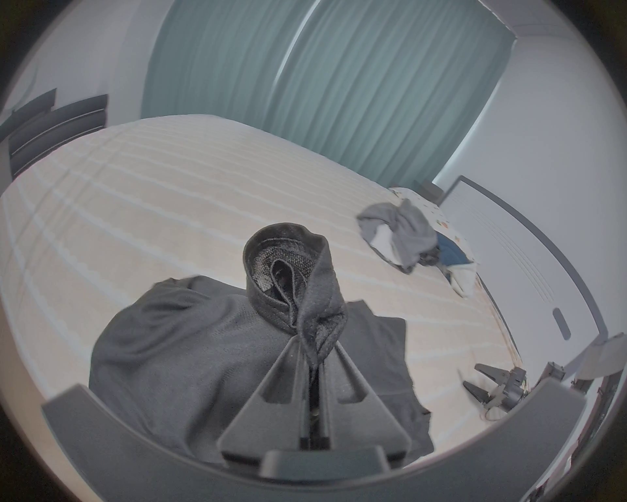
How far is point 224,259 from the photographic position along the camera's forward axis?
0.749 feet

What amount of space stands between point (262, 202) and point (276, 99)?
1394 millimetres

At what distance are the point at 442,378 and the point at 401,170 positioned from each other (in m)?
1.678

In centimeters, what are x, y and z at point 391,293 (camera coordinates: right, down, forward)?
(16.5, 8.8, 33.3)

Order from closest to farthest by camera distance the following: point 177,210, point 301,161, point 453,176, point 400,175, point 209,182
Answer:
point 177,210 → point 209,182 → point 301,161 → point 453,176 → point 400,175

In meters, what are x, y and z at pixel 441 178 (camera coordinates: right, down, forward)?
(1.223, -0.698, 1.298)

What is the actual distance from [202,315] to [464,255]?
0.741m

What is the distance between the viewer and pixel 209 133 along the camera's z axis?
23.26 inches

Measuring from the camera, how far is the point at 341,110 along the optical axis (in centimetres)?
113.6

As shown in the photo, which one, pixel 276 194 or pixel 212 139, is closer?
pixel 276 194

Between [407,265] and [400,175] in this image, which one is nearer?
[407,265]

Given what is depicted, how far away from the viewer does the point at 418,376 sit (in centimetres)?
21.3

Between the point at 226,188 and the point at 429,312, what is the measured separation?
0.557m

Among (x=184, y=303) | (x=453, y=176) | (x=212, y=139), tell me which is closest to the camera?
(x=184, y=303)

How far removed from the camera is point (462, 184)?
1.003 m

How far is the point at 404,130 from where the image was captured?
1.164m

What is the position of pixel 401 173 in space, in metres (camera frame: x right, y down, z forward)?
(0.848, -0.755, 1.431)

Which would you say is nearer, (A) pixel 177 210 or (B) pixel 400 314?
(A) pixel 177 210

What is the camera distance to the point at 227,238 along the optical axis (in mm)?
255

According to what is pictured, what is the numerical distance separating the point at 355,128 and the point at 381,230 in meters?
1.271

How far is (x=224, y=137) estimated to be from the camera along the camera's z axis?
2.032 feet

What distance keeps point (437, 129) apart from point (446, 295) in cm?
154.3

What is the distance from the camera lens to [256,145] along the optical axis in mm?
683
